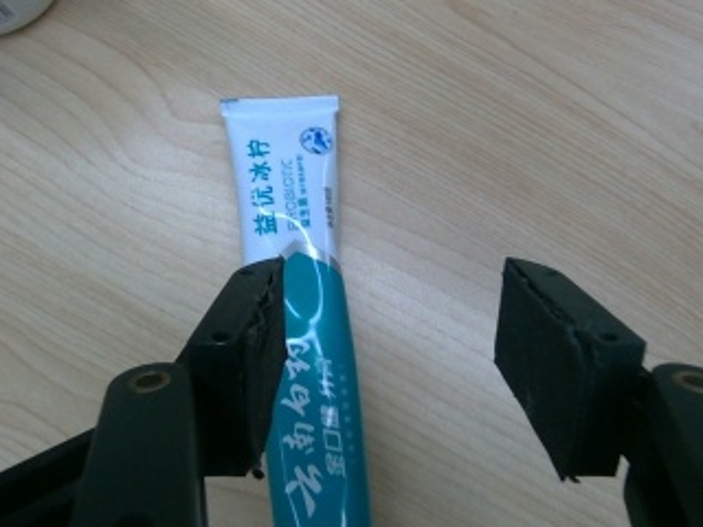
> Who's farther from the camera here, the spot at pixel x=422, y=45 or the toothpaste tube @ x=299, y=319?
the spot at pixel x=422, y=45
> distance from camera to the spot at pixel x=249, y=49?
0.202 meters
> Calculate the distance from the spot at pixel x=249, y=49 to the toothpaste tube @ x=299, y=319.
0.120 meters
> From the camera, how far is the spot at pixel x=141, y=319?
0.179 meters
